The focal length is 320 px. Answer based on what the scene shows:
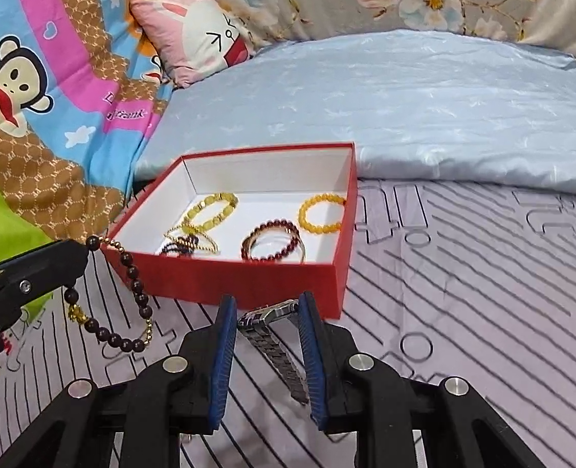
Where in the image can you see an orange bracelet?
[320,212]

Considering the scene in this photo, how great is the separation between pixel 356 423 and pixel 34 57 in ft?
2.350

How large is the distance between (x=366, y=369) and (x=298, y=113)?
1.610 feet

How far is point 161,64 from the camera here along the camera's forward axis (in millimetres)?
813

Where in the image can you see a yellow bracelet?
(210, 209)

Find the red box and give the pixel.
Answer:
(246, 281)

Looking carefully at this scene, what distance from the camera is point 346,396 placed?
0.238 feet

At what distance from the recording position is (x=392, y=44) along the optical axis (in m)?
0.812

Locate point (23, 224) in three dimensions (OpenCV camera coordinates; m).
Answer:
(-0.379, -0.010, 0.339)

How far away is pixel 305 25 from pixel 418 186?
0.900 m

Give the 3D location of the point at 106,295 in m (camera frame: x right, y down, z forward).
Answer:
(-0.202, 0.071, 0.310)

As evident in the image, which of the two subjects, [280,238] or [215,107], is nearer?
[280,238]

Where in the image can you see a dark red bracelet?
[271,240]

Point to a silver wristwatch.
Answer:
(266, 335)

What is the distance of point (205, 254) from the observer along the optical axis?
337 millimetres

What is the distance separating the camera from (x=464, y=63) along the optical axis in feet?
2.138

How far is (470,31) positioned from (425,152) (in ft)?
2.848

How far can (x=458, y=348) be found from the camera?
0.675ft

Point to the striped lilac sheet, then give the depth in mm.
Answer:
[496, 291], 231 mm

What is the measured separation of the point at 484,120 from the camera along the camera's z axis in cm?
40.3

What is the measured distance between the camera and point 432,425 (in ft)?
0.216

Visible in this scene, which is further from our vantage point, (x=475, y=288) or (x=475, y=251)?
(x=475, y=251)

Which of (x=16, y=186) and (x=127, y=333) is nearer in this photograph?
(x=127, y=333)
